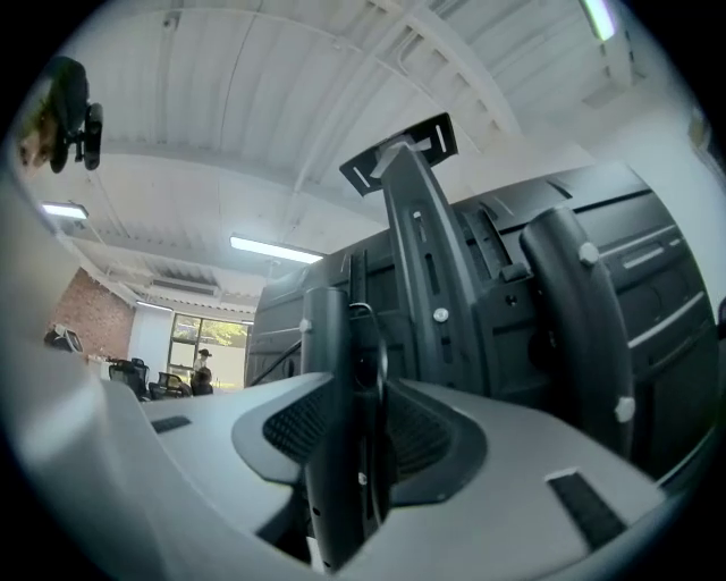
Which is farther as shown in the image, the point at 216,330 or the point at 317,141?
the point at 216,330

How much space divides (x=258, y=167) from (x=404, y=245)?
68.87 inches

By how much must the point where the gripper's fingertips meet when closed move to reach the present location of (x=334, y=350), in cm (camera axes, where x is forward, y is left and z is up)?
(3.2, 1.6, 0.1)

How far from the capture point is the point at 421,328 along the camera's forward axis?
13.7cm

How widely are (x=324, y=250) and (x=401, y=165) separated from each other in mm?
2439

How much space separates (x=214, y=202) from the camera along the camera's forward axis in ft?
4.822

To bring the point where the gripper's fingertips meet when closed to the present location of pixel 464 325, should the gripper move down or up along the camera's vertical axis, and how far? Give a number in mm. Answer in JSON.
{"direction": "up", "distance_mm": 23}

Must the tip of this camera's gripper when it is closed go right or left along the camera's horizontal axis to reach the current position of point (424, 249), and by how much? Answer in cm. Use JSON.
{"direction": "right", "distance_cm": 6.5}

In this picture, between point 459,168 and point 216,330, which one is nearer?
point 459,168

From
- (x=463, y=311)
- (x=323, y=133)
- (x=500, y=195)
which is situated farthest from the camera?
(x=323, y=133)

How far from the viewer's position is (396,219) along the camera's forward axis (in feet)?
0.563

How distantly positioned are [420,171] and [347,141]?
1.433 meters

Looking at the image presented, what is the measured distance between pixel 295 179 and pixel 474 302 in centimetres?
175.3

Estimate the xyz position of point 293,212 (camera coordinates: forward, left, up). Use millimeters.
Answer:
(1830, 795, 883)

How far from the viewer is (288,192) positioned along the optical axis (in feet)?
4.522

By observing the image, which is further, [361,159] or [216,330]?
[216,330]

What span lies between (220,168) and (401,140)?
5.271 feet

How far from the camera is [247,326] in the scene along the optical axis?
497.1 cm

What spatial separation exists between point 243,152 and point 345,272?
166.2 centimetres

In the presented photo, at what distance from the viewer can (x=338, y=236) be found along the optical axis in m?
2.294

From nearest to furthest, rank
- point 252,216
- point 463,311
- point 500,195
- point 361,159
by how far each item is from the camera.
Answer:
point 463,311 → point 500,195 → point 361,159 → point 252,216

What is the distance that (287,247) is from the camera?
1733mm

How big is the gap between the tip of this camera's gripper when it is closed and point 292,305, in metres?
0.385

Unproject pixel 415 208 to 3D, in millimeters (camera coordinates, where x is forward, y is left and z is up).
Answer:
(169, -58, 86)

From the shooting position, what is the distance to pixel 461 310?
5.11 inches

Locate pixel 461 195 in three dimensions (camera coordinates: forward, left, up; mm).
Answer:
(1449, -995, 926)

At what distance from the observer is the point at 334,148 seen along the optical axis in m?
1.206
